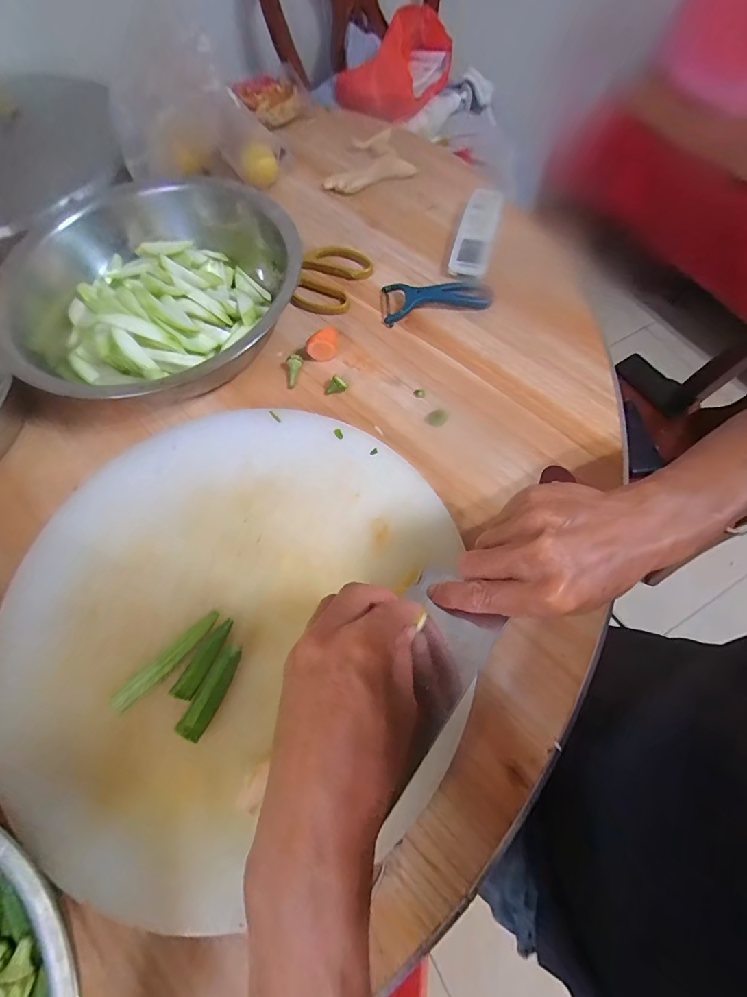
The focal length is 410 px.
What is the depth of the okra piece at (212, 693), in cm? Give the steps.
Edge pixels: (239, 648), (184, 739)
True span ≈ 8.5 cm
Apparent span = √((239 - 184)² + (739 - 648)²) = 106 px
Distance = focal length × true span / apparent span = 410 × 8.5 / 106 = 32.9 cm
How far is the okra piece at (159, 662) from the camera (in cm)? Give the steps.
Edge pixels: (112, 706), (219, 616)
True span ≈ 11.5 cm
Apparent span = √((219 - 112)² + (706 - 616)²) = 140 px
Distance = focal length × true span / apparent span = 410 × 11.5 / 140 = 33.7 cm
